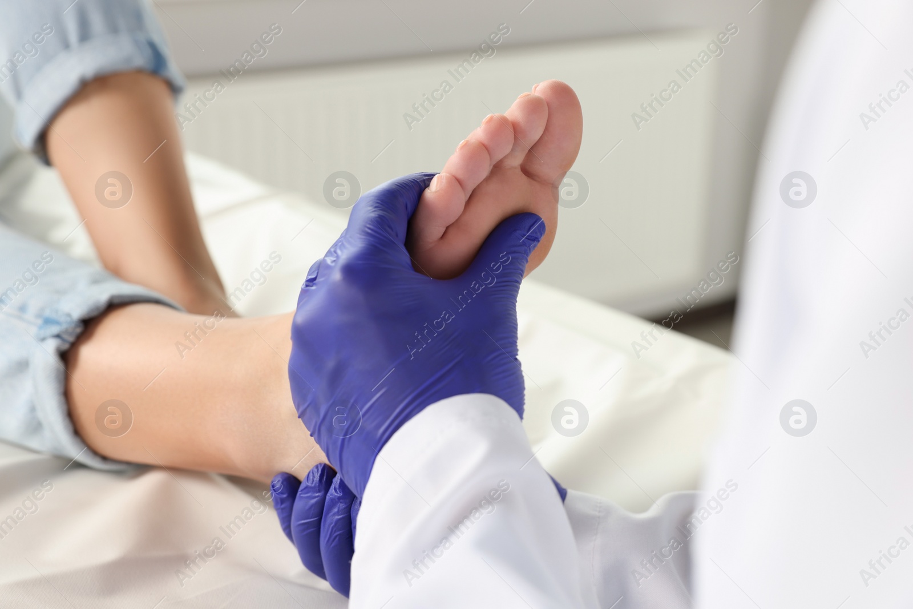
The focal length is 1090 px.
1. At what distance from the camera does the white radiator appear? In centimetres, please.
156.6 cm, roughly.
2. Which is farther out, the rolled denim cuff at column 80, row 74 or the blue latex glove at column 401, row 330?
The farther one is the rolled denim cuff.
